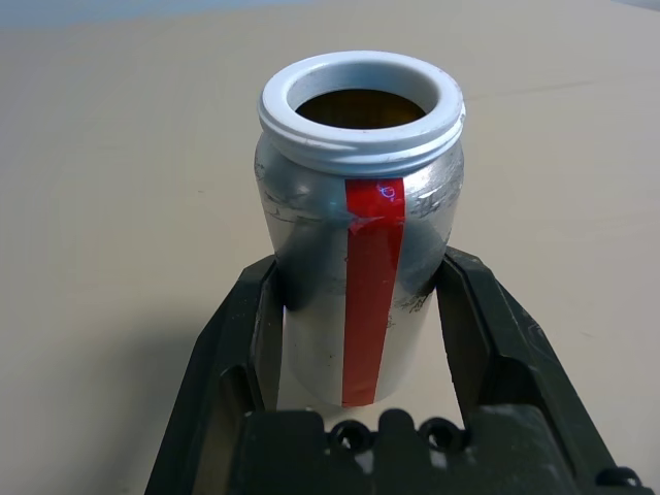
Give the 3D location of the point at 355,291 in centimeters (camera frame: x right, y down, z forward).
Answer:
(0.5, 1.0, 9.7)

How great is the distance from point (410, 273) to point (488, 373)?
0.028m

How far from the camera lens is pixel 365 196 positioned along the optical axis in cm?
8.1

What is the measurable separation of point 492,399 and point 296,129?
0.066m

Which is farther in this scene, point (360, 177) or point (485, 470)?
point (360, 177)

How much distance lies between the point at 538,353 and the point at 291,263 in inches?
2.20

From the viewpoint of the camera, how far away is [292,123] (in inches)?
3.09

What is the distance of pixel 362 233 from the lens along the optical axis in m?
0.084

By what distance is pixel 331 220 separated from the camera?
0.083 meters

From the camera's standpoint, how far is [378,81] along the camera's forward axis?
9.8 cm

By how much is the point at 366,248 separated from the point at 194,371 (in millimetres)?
42

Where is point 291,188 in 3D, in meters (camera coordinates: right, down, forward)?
(-0.009, -0.012, 0.084)

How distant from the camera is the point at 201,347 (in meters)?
0.083

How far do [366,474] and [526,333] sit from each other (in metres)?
0.044

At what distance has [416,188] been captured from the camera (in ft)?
0.269

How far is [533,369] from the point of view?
2.85 inches

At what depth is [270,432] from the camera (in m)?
0.061

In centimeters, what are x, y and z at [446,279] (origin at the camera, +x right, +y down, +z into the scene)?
(3.0, 0.8, 10.8)

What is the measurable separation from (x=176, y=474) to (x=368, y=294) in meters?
0.054

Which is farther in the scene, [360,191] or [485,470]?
[360,191]
